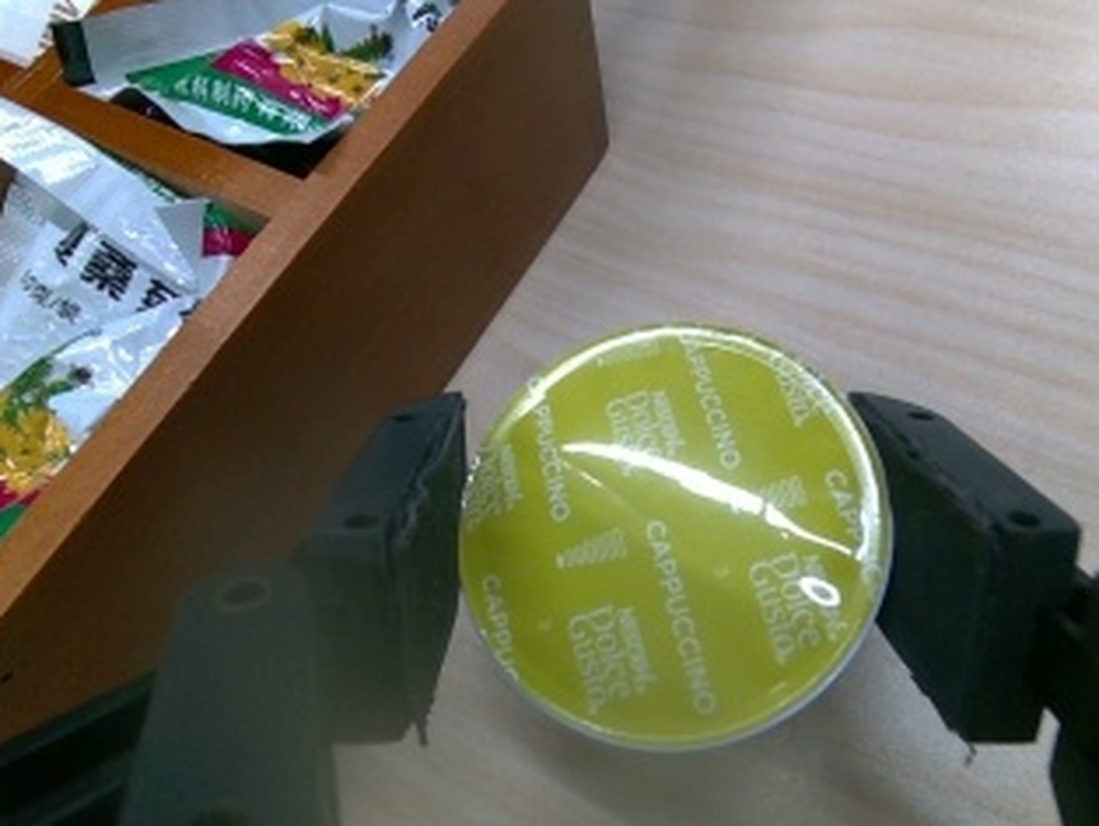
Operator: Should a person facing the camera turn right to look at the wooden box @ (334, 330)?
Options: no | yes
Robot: yes
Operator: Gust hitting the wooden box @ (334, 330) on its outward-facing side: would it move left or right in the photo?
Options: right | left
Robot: right
